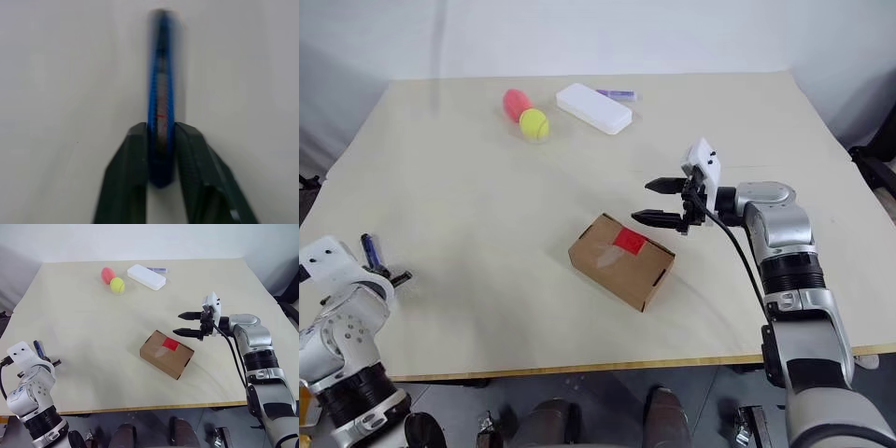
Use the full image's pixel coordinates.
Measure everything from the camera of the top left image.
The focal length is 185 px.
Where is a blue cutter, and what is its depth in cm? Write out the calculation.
Pixel: (161, 93)
Edge pixels: (148, 99), (173, 99)
Size in the image = 173 - 148 = 25 px
True size ≈ 1.3 cm
Depth = focal length × true size / size in the image = 185 × 1.3 / 25 = 9.6 cm
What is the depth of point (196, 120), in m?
0.108
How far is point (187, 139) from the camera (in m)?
0.075
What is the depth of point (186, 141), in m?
0.075
